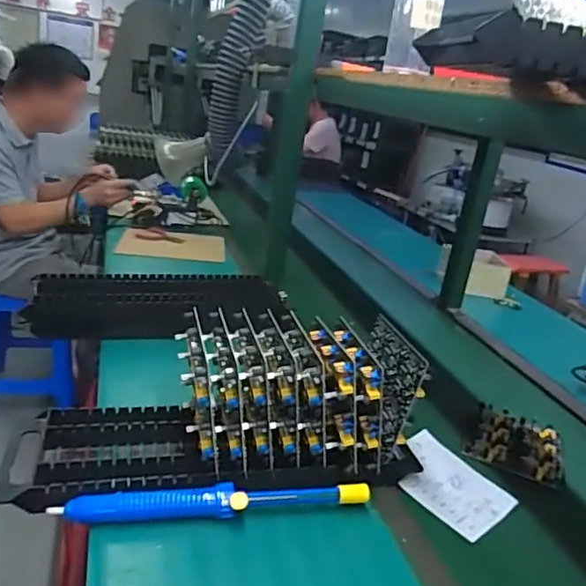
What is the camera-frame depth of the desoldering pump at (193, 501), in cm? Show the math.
Edges: (60, 515), (371, 489)
Physical span across the view ~ 32.3 cm
Span in the image = sqrt((371 - 60)**2 + (515 - 489)**2) = 312 px
Focal length ~ 560 px
Depth = focal length * physical span / span in the image = 560 * 32.3 / 312 = 58.0 cm
